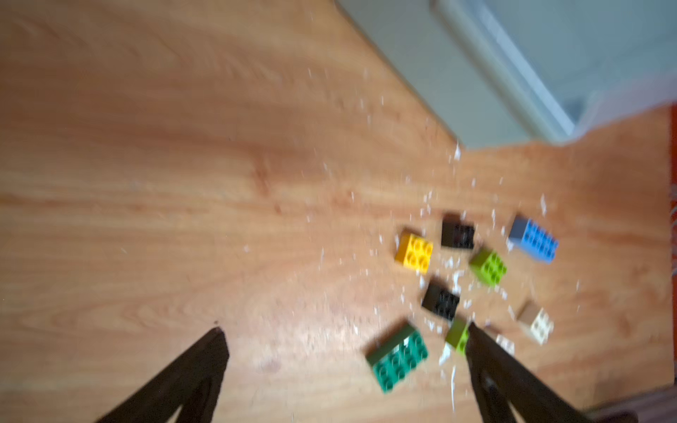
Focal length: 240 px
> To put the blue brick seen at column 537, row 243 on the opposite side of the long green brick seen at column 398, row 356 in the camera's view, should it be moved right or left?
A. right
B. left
B.
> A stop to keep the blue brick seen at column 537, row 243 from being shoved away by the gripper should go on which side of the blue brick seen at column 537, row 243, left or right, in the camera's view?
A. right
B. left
A.
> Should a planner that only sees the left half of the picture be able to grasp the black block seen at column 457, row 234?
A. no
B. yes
A.
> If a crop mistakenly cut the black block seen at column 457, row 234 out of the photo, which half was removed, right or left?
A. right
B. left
A.
